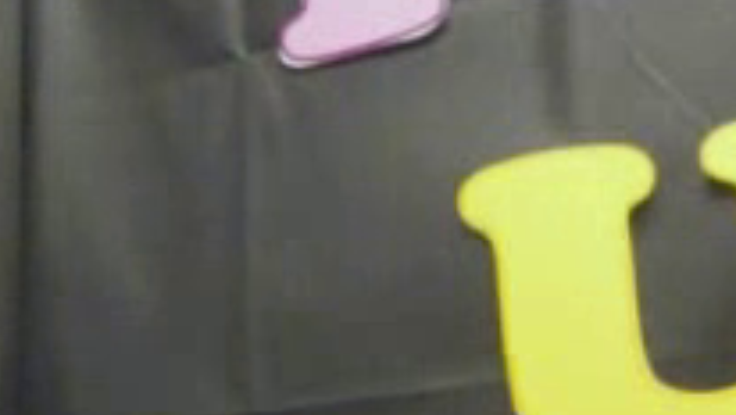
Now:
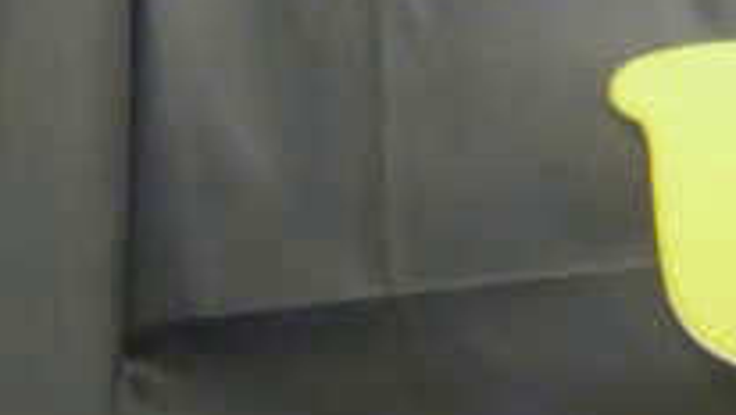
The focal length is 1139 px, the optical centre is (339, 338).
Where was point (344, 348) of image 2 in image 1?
out of view
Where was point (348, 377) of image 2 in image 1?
out of view
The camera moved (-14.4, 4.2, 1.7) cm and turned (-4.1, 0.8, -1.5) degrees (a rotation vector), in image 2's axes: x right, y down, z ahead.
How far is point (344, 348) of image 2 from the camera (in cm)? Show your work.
Match in image 1: out of view, so can't triangulate
Estimated depth ≈ 109.2 cm
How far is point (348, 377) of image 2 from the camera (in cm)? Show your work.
Match in image 1: out of view, so can't triangulate
Estimated depth ≈ 108.7 cm
